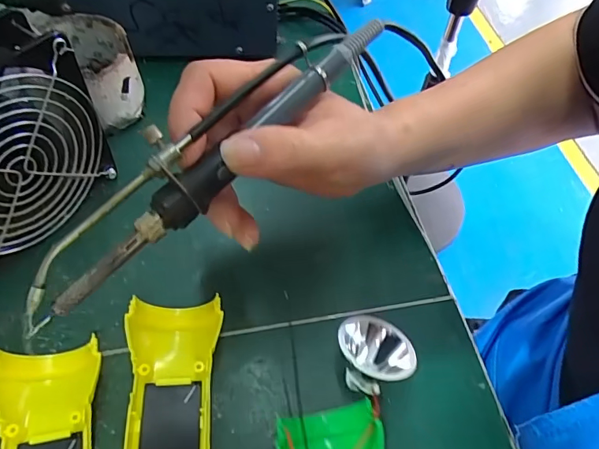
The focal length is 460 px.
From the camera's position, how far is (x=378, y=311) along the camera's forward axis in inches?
11.67

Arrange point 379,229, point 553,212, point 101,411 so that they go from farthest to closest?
point 553,212
point 379,229
point 101,411

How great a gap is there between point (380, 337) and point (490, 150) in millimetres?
155

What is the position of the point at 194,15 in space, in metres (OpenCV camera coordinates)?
(-0.086, -0.171, 0.380)

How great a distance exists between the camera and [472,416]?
0.849 feet

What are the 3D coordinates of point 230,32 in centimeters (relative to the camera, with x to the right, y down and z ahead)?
(-5.9, -16.5, 39.6)

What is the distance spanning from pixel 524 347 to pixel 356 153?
0.212 metres

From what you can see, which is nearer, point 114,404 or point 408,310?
point 114,404

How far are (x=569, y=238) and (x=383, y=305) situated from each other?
1111 mm

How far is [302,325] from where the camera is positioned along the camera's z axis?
11.32 inches

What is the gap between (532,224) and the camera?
1223 millimetres

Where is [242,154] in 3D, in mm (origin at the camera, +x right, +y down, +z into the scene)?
(-24, -29, 193)

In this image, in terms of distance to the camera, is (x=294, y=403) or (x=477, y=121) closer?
(x=294, y=403)

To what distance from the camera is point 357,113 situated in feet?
0.809

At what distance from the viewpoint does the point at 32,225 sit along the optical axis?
0.288 meters

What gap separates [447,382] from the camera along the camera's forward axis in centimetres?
26.3

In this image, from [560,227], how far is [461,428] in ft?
3.700

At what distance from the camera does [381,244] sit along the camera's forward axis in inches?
12.66

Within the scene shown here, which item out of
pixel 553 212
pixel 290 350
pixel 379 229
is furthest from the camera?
pixel 553 212

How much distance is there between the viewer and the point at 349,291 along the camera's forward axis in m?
0.302

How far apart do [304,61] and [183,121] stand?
0.064 m

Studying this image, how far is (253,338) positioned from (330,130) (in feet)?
0.442

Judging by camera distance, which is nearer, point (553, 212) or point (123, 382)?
point (123, 382)
